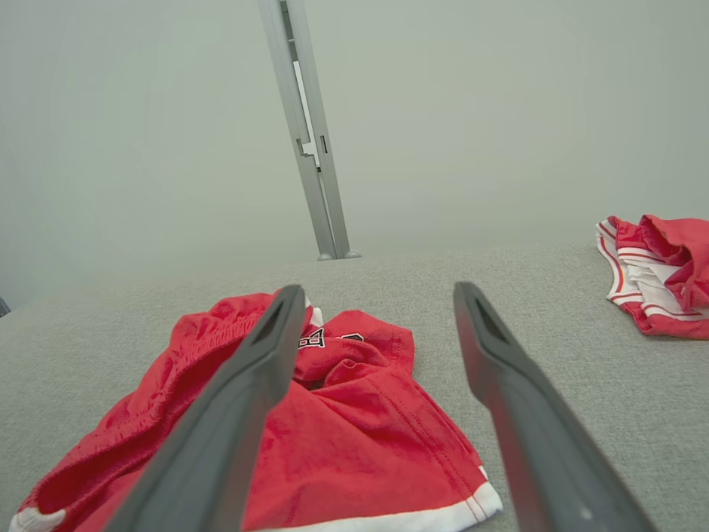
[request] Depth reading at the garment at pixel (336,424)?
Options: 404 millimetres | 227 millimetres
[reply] 227 millimetres
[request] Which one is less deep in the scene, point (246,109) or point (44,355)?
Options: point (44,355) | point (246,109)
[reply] point (44,355)
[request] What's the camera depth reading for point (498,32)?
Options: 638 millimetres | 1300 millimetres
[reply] 638 millimetres
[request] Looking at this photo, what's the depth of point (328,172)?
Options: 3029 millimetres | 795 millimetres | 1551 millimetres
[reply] 795 millimetres
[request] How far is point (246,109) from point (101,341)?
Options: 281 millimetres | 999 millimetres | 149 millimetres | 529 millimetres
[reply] 529 millimetres
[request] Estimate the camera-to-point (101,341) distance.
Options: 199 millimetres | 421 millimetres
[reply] 421 millimetres
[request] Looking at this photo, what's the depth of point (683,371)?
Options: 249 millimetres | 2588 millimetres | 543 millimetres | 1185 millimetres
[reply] 249 millimetres
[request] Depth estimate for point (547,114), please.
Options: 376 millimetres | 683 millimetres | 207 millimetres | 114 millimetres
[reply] 683 millimetres
